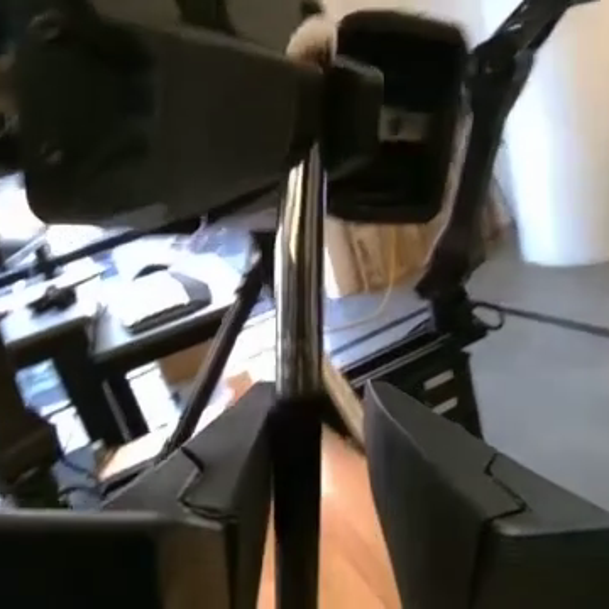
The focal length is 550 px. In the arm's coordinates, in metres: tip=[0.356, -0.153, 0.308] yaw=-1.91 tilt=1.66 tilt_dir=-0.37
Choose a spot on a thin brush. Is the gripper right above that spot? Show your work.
Thin brush: at (296, 269)
Going straight down, the gripper lands at: (317, 405)
Error right in the image ≈ 0.003 m
Error up in the image ≈ -0.006 m (measured in the arm's xy plane; from this camera angle, the point appears above the landing spot)
Image right, in the arm's axes = (cos(yaw), sin(yaw)) = (cos(-1.91), sin(-1.91)) = (-0.333, -0.943)
Image up, in the arm's axes = (-sin(yaw), cos(yaw)) = (0.943, -0.333)
Move = error right × image right + error up × image up = 0.003 × (-0.333, -0.943) + (-0.006) × (0.943, -0.333) = (-0.007, -0.001) m
New position = tip + move = (0.356, -0.153) + (-0.007, -0.001) = (0.349, -0.154) m
Distance to move = √((-0.007)² + (-0.001)²) = 0.007 m
Lined up (within 0.02 m)? 0.007 < 0.02, so yes
